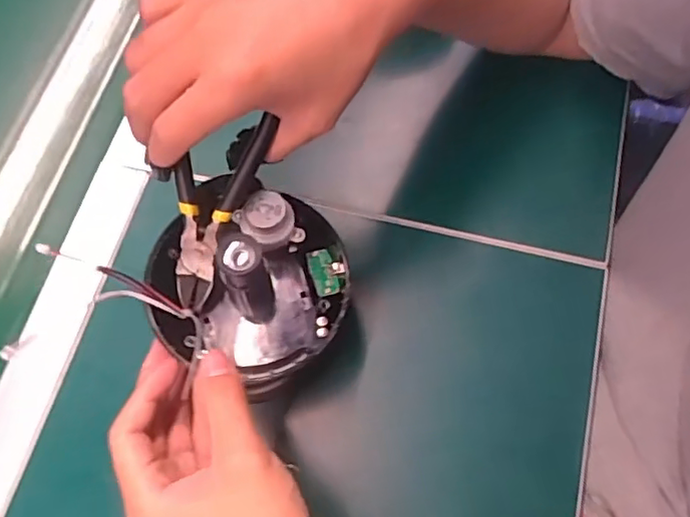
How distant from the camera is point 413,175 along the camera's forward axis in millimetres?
468

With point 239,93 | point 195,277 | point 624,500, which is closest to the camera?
point 239,93

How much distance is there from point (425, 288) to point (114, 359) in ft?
0.756

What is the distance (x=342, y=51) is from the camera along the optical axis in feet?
0.903

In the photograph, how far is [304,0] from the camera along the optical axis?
265 millimetres

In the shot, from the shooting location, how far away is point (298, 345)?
1.126 ft

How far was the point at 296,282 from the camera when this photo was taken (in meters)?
0.356

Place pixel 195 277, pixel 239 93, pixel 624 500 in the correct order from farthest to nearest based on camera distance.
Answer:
pixel 624 500
pixel 195 277
pixel 239 93

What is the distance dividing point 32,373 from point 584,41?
448 mm

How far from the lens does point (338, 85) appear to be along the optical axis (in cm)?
28.9

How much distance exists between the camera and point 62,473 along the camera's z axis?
1.337 feet

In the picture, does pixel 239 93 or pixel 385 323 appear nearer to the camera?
pixel 239 93

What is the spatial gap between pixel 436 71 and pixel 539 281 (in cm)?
21.9

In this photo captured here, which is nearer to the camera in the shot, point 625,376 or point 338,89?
point 338,89

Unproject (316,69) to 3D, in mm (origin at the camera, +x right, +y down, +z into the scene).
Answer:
(-13, -87, 276)

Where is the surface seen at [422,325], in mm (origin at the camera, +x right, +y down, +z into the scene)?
(56, 48, 432)

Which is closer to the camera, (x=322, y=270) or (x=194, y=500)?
(x=194, y=500)

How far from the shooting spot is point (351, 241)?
43.6 centimetres

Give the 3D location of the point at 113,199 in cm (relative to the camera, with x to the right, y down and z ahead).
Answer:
(-17.7, -4.5, 45.7)

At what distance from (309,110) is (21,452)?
0.994 feet

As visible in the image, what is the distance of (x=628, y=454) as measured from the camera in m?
0.435

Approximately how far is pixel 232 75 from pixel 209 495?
0.644 feet

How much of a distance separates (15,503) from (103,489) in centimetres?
5.4
